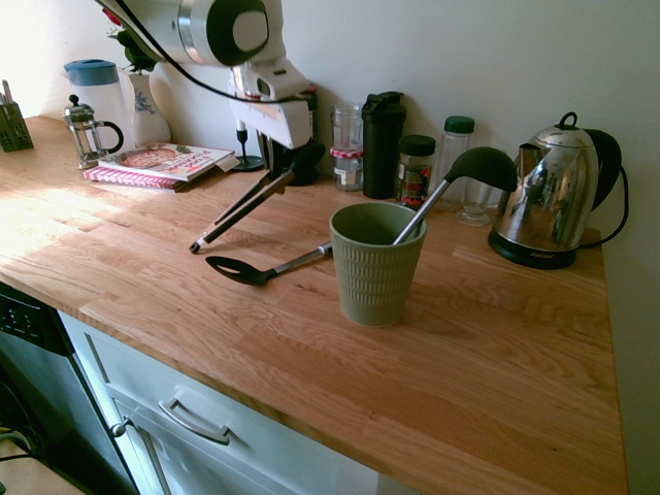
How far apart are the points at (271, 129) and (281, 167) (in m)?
0.096
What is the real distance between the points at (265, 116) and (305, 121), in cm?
8.0
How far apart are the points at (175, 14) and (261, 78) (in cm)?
13.9
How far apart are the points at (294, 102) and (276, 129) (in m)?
0.054
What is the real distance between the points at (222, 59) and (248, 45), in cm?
4.0
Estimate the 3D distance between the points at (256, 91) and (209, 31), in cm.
12.9
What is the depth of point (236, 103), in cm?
72.7
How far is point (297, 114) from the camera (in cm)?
61.8
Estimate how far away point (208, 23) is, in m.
0.493
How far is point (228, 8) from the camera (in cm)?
49.7
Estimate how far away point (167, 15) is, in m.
0.519
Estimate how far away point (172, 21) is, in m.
0.516
